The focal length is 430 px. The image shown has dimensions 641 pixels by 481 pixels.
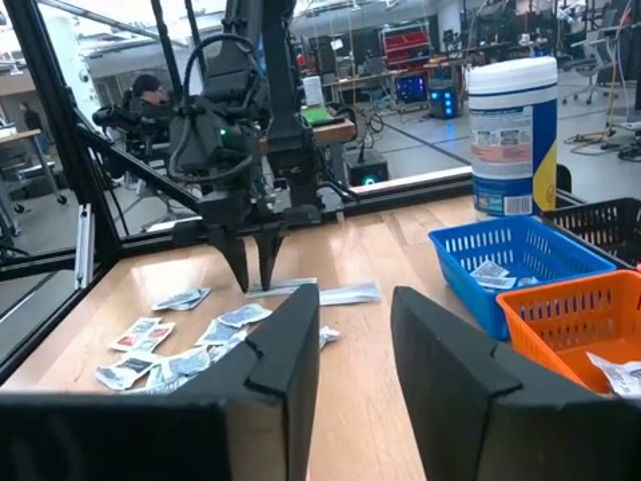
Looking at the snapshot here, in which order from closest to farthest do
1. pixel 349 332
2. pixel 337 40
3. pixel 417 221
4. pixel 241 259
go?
1. pixel 349 332
2. pixel 241 259
3. pixel 417 221
4. pixel 337 40

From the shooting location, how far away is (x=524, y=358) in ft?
0.226

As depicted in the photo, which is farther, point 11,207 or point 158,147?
point 11,207

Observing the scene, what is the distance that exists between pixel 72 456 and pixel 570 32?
5.246m

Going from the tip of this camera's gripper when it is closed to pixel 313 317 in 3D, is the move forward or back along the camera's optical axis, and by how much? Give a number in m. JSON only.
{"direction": "back", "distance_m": 0.024}

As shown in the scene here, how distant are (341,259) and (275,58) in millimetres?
333

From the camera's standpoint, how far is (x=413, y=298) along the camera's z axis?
0.313 feet

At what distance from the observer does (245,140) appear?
1.659ft

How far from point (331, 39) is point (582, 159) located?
2468 millimetres

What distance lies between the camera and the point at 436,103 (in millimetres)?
4442

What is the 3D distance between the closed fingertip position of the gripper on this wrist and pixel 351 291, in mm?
410

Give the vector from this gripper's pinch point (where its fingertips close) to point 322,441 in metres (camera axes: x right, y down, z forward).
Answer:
(-0.008, 0.130, 0.210)

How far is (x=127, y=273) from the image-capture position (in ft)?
2.195

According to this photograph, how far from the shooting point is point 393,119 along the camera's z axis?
14.781 feet

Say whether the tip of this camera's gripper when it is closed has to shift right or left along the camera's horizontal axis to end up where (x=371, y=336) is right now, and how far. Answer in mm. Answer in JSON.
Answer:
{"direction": "right", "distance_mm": 42}

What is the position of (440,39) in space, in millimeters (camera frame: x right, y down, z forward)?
(1183, -1992, 4285)

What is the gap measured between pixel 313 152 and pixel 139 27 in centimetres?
366.1

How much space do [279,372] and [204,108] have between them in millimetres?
460

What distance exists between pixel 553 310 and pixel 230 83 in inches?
17.31

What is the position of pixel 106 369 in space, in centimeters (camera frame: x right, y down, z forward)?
(-21.9, 13.1, 43.6)

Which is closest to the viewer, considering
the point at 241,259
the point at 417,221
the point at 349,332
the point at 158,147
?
the point at 349,332

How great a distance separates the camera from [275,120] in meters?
0.700

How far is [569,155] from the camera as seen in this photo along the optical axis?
3217mm

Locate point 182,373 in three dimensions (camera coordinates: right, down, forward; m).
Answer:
(-0.133, 0.128, 0.413)

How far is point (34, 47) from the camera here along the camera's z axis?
587 mm

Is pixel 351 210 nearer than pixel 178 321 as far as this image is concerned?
No

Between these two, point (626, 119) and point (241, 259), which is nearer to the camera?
point (241, 259)
